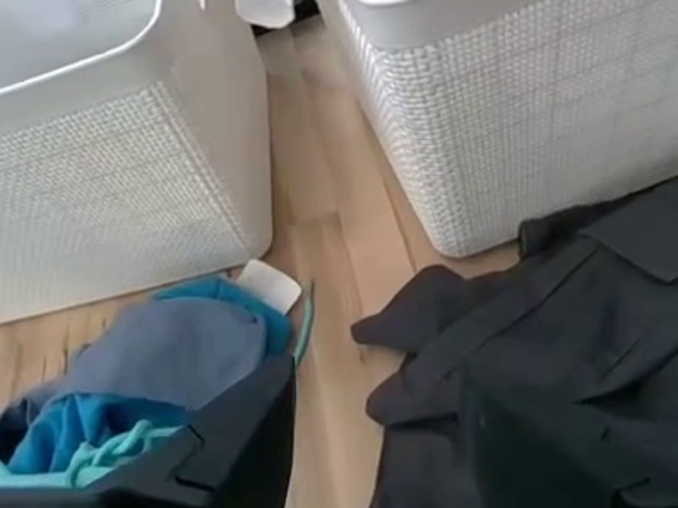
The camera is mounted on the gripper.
> How much should the claw move across and up or down to aim at the teal garment near column 95, row 460? In cm, please. Reply in plain English.
The move is 15 centimetres left and 15 centimetres down.
> Would you say the dark grey garment near column 178, row 349 is left or right of the gripper? Reply in plain English.
Left, I think.
> Does the dark blue garment near column 213, row 288 lie closer than 60 centimetres to the tips of the claw?
yes
> Forward gap along the gripper's axis between gripper tips and the teal garment near column 95, row 460? In cm, please. Reply in plain English.
That'd be 18 centimetres.
> Would a 40 centimetres advance of the TCP along its approach vector fall short of the dark grey garment near column 178, row 349?
no
